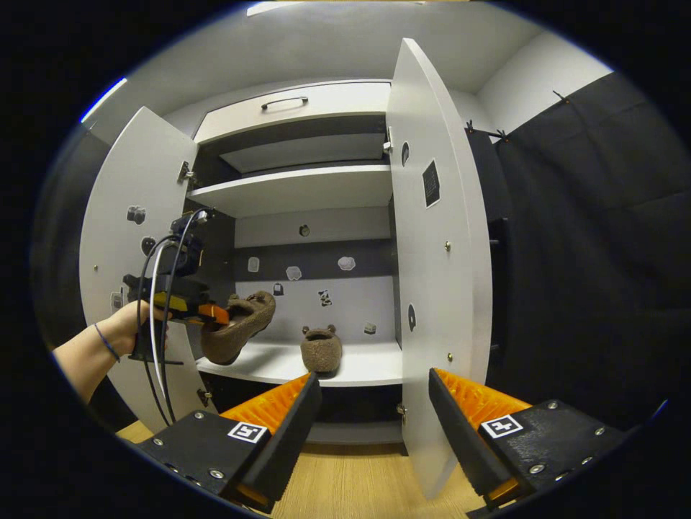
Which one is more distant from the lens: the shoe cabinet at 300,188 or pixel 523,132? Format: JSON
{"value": "pixel 523,132"}
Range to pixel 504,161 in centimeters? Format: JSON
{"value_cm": 89.1}
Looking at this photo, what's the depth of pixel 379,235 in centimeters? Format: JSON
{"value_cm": 66.3}
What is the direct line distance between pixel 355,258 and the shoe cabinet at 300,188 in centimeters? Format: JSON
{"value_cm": 27.3}
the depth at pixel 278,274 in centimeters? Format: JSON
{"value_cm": 67.0}
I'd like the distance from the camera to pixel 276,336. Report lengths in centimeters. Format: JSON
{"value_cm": 65.2}
